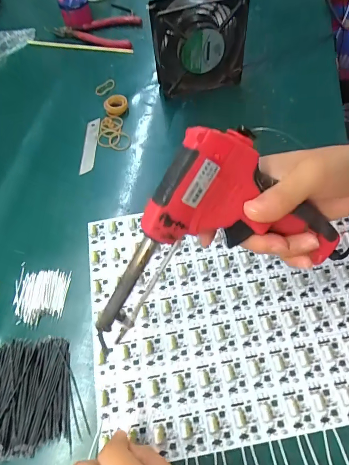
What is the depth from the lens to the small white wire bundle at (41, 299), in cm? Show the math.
Opposite edges: (23, 264), (23, 323)
Real size parallel to the image plane ≈ 6.2 cm
Size in the image = 323 − 264 = 59 px
Focal length ≈ 340 px
Depth = focal length × real size ÷ size in the image = 340 × 6.2 ÷ 59 = 35.7 cm
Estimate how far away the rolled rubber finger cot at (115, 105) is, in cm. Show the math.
Opposite edges: (103, 105), (128, 105)
Real size parallel to the image plane ≈ 3.6 cm
Size in the image = 128 − 103 = 25 px
Depth = focal length × real size ÷ size in the image = 340 × 3.6 ÷ 25 = 49.0 cm
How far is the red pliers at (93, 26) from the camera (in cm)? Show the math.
Opposite edges: (62, 26), (139, 26)
Real size parallel to the image plane ≈ 13.7 cm
Size in the image = 139 − 62 = 77 px
Depth = focal length × real size ÷ size in the image = 340 × 13.7 ÷ 77 = 60.5 cm
